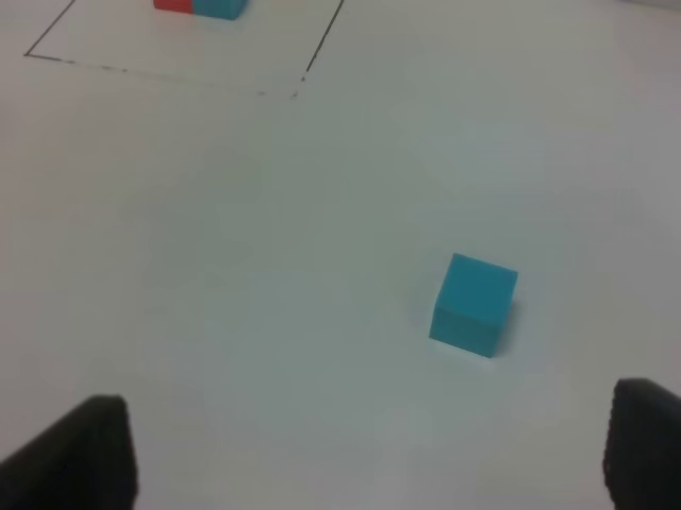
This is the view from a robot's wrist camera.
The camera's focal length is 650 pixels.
the blue cube at pixel [472, 302] depth from viewpoint ... 399 mm
estimated depth of the spot at [453, 289] ... 405 mm
the spot at [3, 489] depth (from camera) ... 86 mm
the spot at [404, 261] camera depth ... 474 mm
